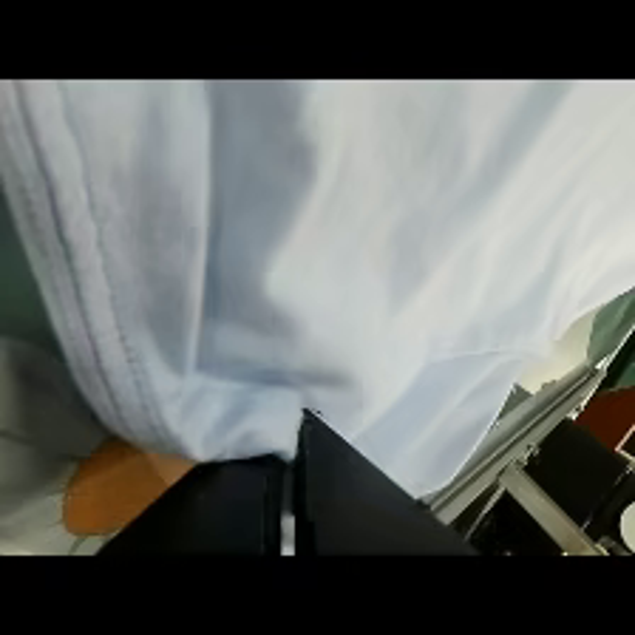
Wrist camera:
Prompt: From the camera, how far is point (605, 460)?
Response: 22.9 inches.

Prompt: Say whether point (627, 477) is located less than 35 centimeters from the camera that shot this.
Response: No.

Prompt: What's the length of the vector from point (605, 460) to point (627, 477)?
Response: 0.8 inches.

